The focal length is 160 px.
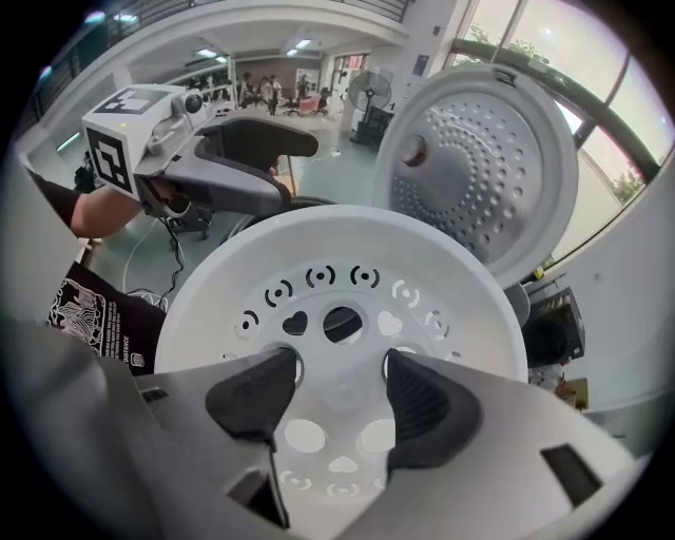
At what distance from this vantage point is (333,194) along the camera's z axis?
8.067 feet

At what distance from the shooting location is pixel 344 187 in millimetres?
2599

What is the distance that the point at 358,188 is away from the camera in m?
2.641

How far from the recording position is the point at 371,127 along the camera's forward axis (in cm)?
400.8

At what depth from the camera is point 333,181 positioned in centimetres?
263.8

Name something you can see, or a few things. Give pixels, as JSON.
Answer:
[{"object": "steamer tray", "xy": [444, 274]}]

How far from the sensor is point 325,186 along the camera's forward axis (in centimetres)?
254.0

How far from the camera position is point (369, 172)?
3006 millimetres

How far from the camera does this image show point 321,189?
8.155ft
